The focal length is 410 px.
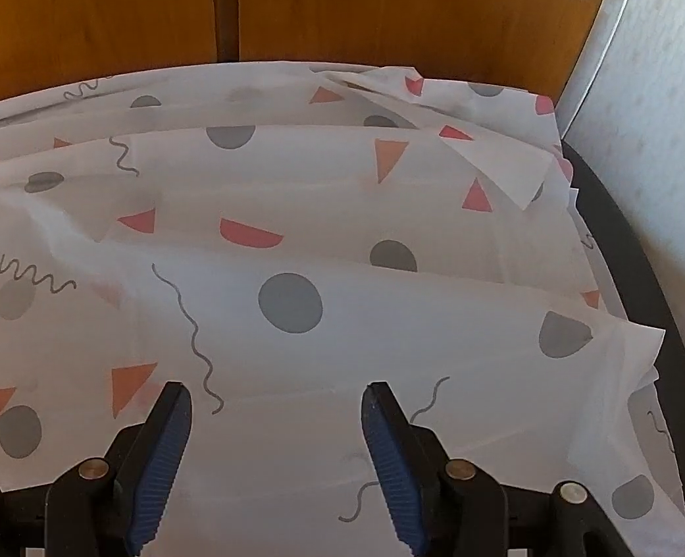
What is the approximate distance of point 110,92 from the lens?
10.87 inches

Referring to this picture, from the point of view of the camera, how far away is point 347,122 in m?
0.297

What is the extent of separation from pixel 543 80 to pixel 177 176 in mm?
405

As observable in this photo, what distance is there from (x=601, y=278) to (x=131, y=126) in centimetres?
38.6

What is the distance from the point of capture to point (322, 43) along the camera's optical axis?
312 millimetres

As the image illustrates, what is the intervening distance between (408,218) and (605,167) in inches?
11.76

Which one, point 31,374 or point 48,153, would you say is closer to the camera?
point 31,374

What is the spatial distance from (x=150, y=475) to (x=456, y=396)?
0.505 feet

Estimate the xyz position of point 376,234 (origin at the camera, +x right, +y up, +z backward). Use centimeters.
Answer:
(2.2, 2.7, -25.0)

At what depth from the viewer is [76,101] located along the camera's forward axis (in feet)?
0.875

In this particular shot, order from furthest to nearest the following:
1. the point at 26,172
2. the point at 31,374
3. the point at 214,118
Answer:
1. the point at 214,118
2. the point at 26,172
3. the point at 31,374

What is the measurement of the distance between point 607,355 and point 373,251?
0.149 meters

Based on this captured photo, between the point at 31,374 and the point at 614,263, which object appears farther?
the point at 614,263

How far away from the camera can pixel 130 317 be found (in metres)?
0.196

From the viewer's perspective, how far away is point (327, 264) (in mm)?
186

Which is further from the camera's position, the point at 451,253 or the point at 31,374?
the point at 451,253

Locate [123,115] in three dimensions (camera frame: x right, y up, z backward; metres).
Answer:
(-0.168, 0.131, -0.267)

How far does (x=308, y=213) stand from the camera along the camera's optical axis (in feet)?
0.809

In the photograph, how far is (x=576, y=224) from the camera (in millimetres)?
302

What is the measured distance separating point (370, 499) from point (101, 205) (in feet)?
0.722

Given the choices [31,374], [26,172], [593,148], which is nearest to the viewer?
[31,374]

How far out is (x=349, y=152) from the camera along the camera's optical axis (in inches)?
10.00

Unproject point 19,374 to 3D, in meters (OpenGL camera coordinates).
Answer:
(-0.172, -0.053, -0.163)
